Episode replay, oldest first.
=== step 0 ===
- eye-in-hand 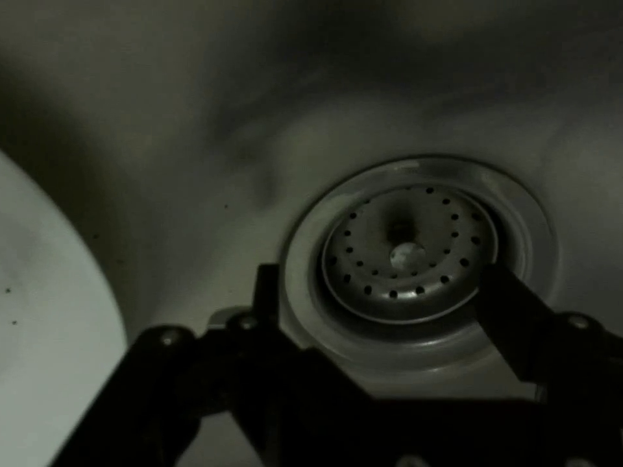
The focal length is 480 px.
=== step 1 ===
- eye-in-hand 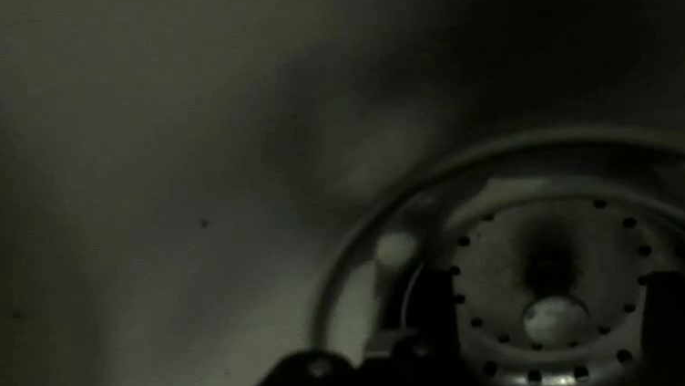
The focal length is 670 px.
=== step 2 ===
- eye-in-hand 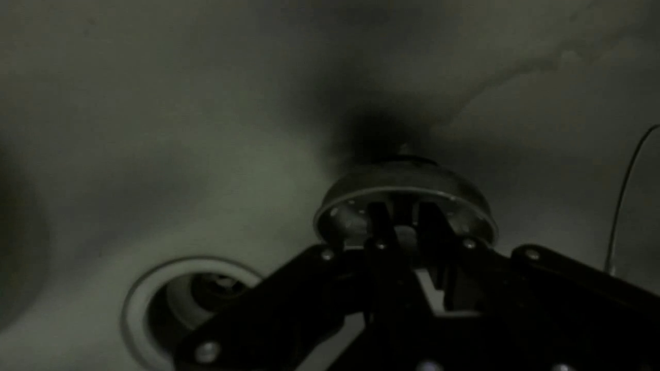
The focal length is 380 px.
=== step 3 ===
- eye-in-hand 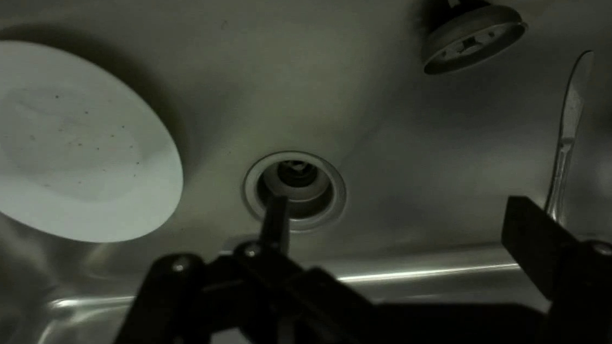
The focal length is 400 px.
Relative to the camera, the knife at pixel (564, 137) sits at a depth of 38 cm.
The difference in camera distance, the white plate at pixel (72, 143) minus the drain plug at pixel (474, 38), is 10 cm.
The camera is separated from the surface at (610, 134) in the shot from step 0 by 17 cm.
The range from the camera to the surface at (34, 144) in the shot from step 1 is 13 cm.
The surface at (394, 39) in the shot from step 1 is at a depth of 11 cm.
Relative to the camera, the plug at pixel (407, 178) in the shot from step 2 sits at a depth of 15 cm.
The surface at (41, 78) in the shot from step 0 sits 15 cm from the camera.
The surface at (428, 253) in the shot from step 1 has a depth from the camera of 14 cm.
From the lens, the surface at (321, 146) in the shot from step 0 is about 17 cm away.
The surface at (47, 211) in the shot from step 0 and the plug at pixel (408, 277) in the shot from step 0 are 15 cm apart.
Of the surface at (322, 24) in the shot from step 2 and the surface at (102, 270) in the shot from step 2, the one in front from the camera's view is the surface at (322, 24) in the shot from step 2.
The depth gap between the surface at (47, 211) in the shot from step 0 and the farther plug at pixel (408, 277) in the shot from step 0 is 7 cm.
